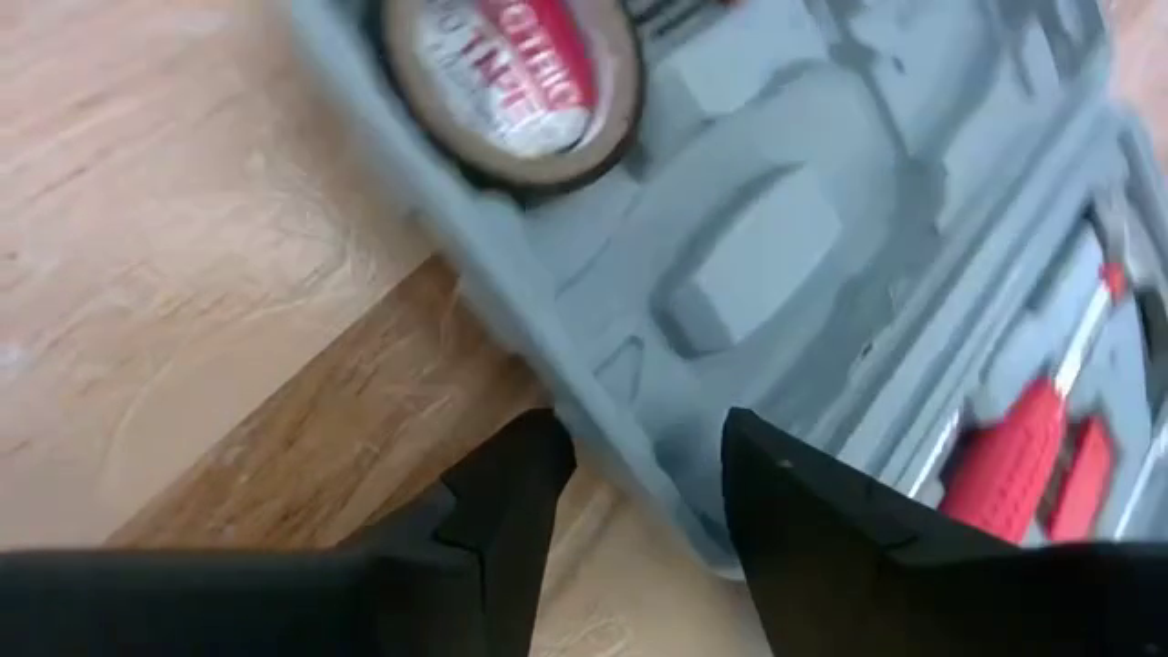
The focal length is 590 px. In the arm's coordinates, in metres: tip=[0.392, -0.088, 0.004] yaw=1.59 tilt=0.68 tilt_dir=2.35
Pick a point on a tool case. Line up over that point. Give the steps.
Tool case: at (822, 265)
Where the gripper would land: (643, 436)
Gap right in the image ≈ 0.039 m
Gap up in the image ≈ 0.035 m
Image right, in the arm's axes = (cos(yaw), sin(yaw)) = (cos(1.59), sin(1.59)) = (-0.019, 1.000)
Image up, in the arm's axes = (-sin(yaw), cos(yaw)) = (-1.000, -0.019)
Move = gap right × image right + gap up × image up = 0.039 × (-0.019, 1.000) + 0.035 × (-1.000, -0.019) = (-0.036, 0.038) m
Goal = tip + move = (0.392, -0.088) + (-0.036, 0.038) = (0.356, -0.050) m
Length of the move = √((-0.036)² + 0.038²) = 0.052 m
Lined up before the move (within 0.02 m)? 0.052 ≥ 0.02, so no
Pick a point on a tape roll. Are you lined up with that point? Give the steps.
Tape roll: at (517, 72)
Where the gripper would land: (643, 436)
Gap right in the image ≈ -0.033 m
Gap up in the image ≈ 0.054 m
Image right, in the arm's axes = (cos(yaw), sin(yaw)) = (cos(1.59), sin(1.59)) = (-0.019, 1.000)
Image up, in the arm's axes = (-sin(yaw), cos(yaw)) = (-1.000, -0.019)
Move = gap right × image right + gap up × image up = -0.033 × (-0.019, 1.000) + 0.054 × (-1.000, -0.019) = (-0.053, -0.034) m
Goal = tip + move = (0.392, -0.088) + (-0.053, -0.034) = (0.339, -0.122) m
Length of the move = √((-0.053)² + (-0.034)²) = 0.063 m
Lined up (within 0.02 m)? 0.063 ≥ 0.02, so no
